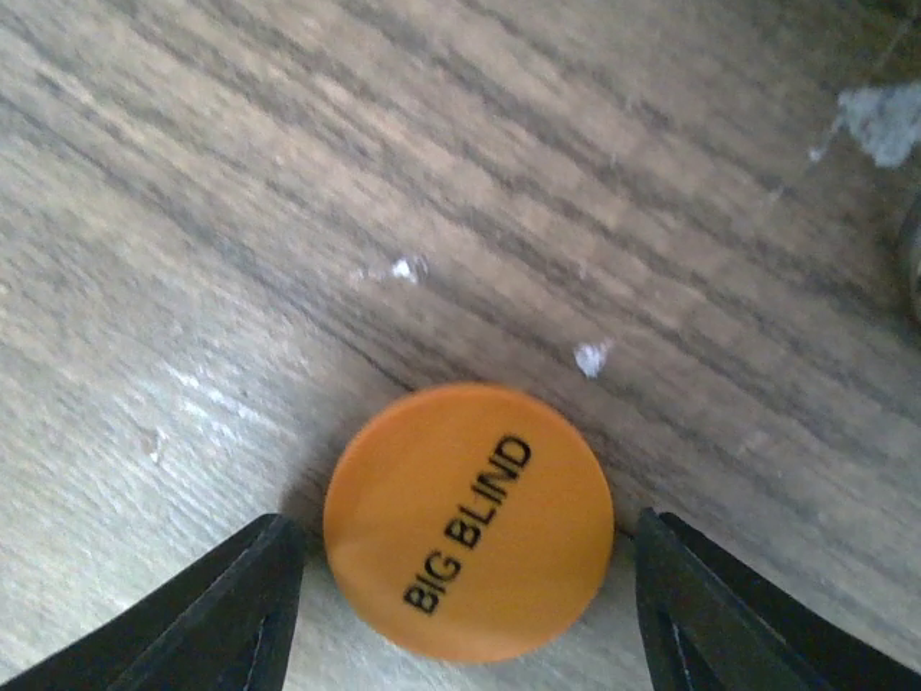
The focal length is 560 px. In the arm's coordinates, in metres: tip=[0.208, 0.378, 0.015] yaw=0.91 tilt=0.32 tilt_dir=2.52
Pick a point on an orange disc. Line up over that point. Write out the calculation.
Orange disc: at (468, 521)
Where the gripper would land: (466, 548)
Offset right in the image ~ 0.001 m
Offset up in the image ~ 0.007 m
Image right, in the arm's axes = (cos(yaw), sin(yaw)) = (cos(0.91), sin(0.91)) = (0.614, 0.790)
Image up, in the arm's axes = (-sin(yaw), cos(yaw)) = (-0.790, 0.614)
Move = offset right * image right + offset up * image up = 0.001 * (0.614, 0.790) + 0.007 * (-0.790, 0.614) = (-0.005, 0.005) m
Target = tip + move = (0.208, 0.378) + (-0.005, 0.005) = (0.203, 0.383) m
Distance to move = sqrt((-0.005)**2 + 0.005**2) = 0.007 m
Already lined up (within 0.02 m)? 0.007 < 0.02, so yes
